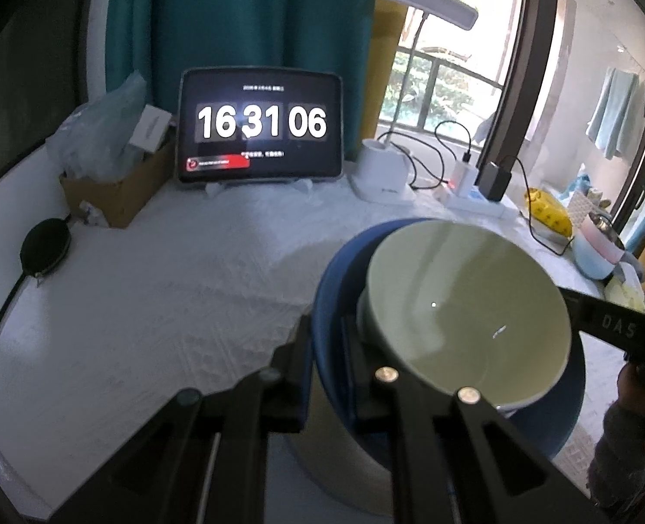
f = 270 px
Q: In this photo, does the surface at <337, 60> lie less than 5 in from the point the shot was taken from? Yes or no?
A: no
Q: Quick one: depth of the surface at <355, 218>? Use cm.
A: approx. 34.0 cm
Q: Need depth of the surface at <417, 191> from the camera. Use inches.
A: approx. 17.2 in
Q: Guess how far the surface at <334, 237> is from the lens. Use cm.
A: approx. 30.5 cm
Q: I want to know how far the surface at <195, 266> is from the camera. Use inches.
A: approx. 9.4 in
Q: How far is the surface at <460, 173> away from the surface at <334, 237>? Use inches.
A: approx. 10.3 in
